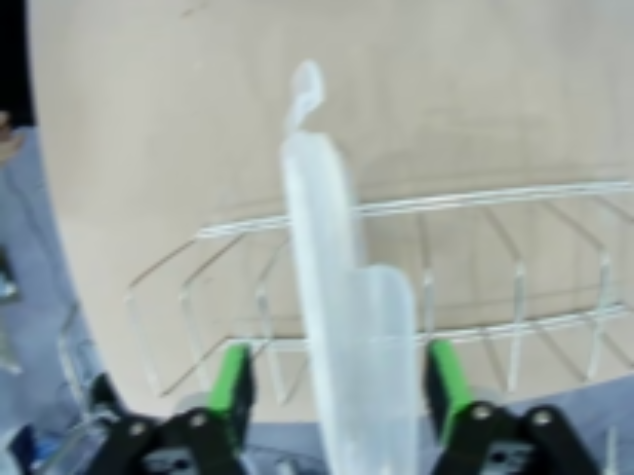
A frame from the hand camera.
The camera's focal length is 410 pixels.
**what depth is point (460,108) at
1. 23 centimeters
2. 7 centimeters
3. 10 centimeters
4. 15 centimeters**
1

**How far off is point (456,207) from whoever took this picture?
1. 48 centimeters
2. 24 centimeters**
2

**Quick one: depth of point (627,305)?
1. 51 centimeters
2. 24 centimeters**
2

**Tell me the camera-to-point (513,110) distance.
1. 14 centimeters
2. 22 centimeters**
2

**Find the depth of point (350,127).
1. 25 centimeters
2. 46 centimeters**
1

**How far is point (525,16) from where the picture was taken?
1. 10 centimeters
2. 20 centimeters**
2

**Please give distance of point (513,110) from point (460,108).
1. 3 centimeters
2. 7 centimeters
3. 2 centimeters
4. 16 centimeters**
1

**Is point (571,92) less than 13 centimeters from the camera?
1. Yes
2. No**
2

